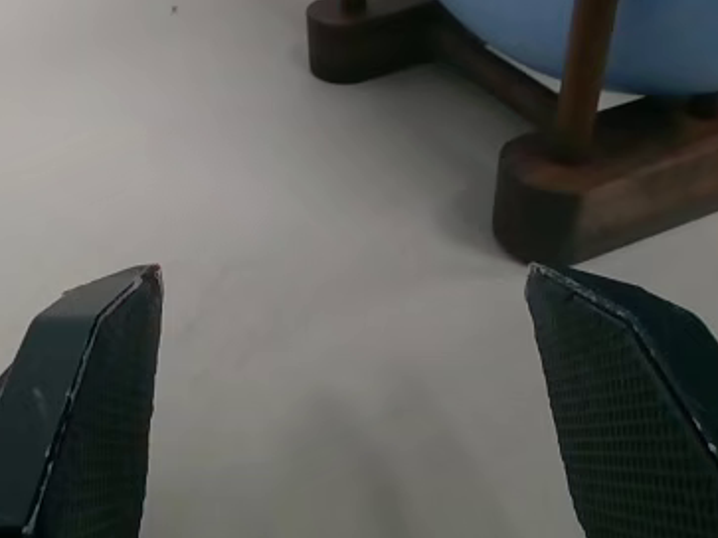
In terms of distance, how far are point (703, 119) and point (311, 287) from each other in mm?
96

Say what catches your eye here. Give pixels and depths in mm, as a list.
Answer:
- rack [671,153]: 173 mm

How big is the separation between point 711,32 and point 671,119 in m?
0.033

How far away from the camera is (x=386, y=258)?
0.556 ft

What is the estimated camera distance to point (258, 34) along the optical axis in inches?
10.16

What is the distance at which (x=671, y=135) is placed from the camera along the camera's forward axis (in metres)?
0.177

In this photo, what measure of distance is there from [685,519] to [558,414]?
0.110ft

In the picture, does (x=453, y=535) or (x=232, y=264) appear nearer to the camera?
(x=453, y=535)

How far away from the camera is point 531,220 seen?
0.553ft

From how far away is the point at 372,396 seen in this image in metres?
0.139

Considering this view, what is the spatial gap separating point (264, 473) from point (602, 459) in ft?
0.188

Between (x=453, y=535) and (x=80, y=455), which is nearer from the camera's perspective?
(x=80, y=455)

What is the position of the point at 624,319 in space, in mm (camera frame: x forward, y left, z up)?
(82, -26, -5)

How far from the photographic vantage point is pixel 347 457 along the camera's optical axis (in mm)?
129

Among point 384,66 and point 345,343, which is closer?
point 345,343

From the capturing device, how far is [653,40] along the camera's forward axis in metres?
0.153

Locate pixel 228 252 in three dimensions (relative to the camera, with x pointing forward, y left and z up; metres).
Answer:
(0.170, 0.029, 0.004)

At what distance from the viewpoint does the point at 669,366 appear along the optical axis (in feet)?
0.246
